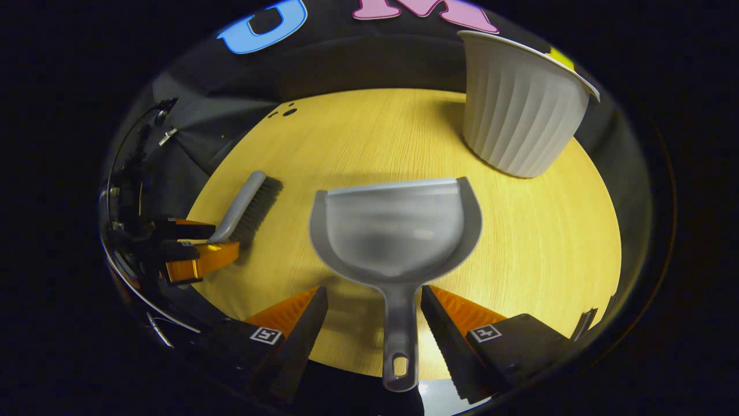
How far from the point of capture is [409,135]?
1.022 feet

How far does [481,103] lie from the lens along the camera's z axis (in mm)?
167

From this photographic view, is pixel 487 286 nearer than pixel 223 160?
Yes

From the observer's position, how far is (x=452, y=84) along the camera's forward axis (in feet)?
1.158

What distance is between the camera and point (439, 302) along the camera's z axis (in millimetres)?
111

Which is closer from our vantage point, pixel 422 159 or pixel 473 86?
pixel 473 86

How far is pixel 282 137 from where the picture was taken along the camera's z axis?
40.7cm

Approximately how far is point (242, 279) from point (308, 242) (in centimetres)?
14.6

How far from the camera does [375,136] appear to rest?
327mm

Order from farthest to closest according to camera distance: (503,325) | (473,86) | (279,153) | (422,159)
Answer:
(279,153) → (422,159) → (473,86) → (503,325)

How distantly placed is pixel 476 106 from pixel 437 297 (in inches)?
10.28

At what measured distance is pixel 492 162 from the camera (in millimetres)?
230

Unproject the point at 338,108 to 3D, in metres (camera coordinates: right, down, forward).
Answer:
(-0.088, -0.317, 0.419)

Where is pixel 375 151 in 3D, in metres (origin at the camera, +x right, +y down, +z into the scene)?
(0.008, -0.119, 0.305)

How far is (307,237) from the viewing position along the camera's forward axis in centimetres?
24.8

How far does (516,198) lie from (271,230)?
38.0 cm

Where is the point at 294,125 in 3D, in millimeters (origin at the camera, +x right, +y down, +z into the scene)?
(-210, -272, 425)

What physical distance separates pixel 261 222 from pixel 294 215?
67mm

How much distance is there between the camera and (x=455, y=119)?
316mm

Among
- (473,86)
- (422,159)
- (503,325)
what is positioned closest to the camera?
(503,325)

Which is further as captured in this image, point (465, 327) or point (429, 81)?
point (429, 81)

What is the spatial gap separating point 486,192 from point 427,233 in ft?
0.387
